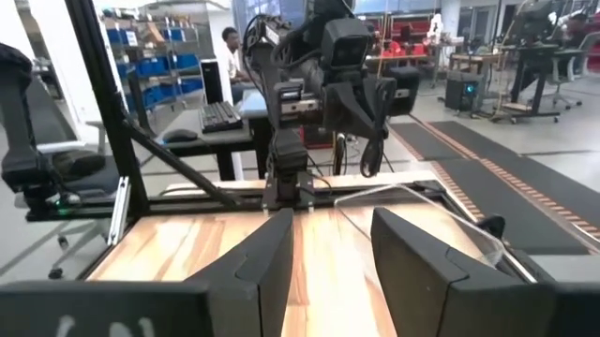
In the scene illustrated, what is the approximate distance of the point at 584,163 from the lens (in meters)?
2.920

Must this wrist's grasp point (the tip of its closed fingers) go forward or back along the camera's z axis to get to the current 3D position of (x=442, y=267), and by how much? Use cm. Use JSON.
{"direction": "back", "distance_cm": 4.6}

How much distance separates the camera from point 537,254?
1766mm

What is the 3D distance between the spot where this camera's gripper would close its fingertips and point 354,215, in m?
0.591

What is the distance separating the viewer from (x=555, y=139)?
352.5 cm

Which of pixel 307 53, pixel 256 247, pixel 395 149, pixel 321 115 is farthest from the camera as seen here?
pixel 395 149

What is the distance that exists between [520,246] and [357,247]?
178.8cm

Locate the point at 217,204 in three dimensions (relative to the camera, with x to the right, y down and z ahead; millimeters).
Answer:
(-210, 86, 729)

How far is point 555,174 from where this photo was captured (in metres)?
2.717

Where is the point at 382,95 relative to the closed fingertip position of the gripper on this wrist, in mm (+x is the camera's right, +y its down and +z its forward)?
(80, -103, 236)

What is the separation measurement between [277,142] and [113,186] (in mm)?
1402

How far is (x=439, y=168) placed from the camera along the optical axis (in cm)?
294.6

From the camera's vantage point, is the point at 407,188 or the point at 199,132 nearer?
the point at 407,188

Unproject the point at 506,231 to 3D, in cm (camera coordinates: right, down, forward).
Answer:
(134.5, 41.7, 197.9)

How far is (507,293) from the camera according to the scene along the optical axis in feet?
0.141

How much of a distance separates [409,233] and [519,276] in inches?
20.68

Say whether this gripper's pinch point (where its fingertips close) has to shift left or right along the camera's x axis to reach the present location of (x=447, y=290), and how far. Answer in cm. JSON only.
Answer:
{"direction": "right", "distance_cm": 1.7}

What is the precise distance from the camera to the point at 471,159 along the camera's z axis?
3.098 meters

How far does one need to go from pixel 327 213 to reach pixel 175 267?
1.100ft

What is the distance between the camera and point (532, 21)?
4.097 meters

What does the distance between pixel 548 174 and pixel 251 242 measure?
11.405 feet

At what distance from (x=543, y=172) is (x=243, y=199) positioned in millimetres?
3122

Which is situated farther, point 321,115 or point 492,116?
point 492,116

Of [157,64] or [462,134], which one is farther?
[157,64]

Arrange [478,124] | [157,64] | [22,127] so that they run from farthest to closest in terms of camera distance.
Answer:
1. [157,64]
2. [478,124]
3. [22,127]

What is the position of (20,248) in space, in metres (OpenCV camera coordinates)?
(-1.850, 0.517, 1.932)

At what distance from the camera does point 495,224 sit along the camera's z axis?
1.919ft
